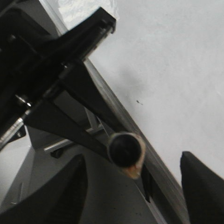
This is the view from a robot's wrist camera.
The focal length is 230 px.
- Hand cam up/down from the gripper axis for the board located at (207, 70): up
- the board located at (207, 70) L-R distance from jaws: 3.2 inches right
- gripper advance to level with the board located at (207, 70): 5.8 inches
